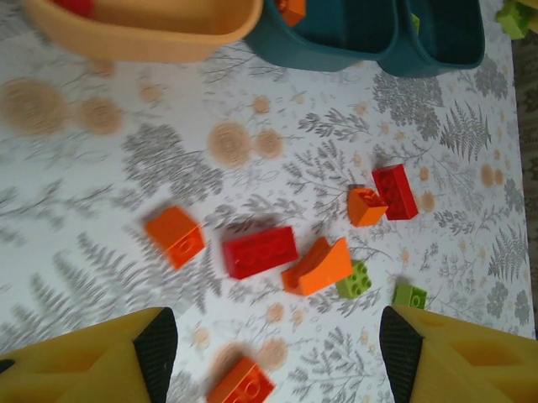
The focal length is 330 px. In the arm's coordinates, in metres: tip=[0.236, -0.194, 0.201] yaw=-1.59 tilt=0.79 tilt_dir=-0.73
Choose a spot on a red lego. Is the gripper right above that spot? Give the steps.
Red lego: at (255, 253)
Going straight down, the gripper lands at: (141, 272)
Offset right in the image ≈ 0.086 m
Offset up in the image ≈ 0.013 m
Image right, in the arm's axes = (cos(yaw), sin(yaw)) = (cos(-1.59), sin(-1.59)) = (-0.019, -1.000)
Image up, in the arm's axes = (-sin(yaw), cos(yaw)) = (1.000, -0.019)
Move = offset right × image right + offset up × image up = 0.086 × (-0.019, -1.000) + 0.013 × (1.000, -0.019) = (0.011, -0.086) m
Target = tip + move = (0.236, -0.194) + (0.011, -0.086) = (0.247, -0.280) m
Distance to move = √(0.011² + (-0.086)²) = 0.087 m
Lined up (within 0.02 m)? 0.087 ≥ 0.02, so no
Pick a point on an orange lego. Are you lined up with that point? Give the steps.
Orange lego: at (325, 264)
Going straight down, the gripper lands at: (141, 272)
Offset right in the image ≈ 0.155 m
Offset up in the image ≈ 0.000 m
Image right, in the arm's axes = (cos(yaw), sin(yaw)) = (cos(-1.59), sin(-1.59)) = (-0.019, -1.000)
Image up, in the arm's axes = (-sin(yaw), cos(yaw)) = (1.000, -0.019)
Move = offset right × image right + offset up × image up = 0.155 × (-0.019, -1.000) + 0.000 × (1.000, -0.019) = (-0.003, -0.155) m
Target = tip + move = (0.236, -0.194) + (-0.003, -0.155) = (0.233, -0.349) m
Distance to move = √((-0.003)² + (-0.155)²) = 0.155 m
Lined up (within 0.02 m)? 0.155 ≥ 0.02, so no
